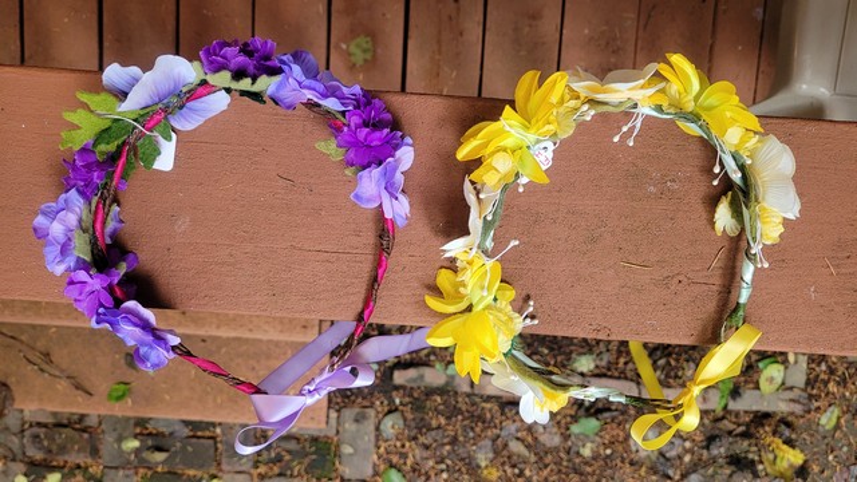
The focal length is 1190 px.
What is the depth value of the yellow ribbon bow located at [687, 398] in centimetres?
74.4 centimeters
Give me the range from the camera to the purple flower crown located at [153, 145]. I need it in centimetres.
71.6 centimeters
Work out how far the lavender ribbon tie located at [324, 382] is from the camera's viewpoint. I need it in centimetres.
75.1 centimeters
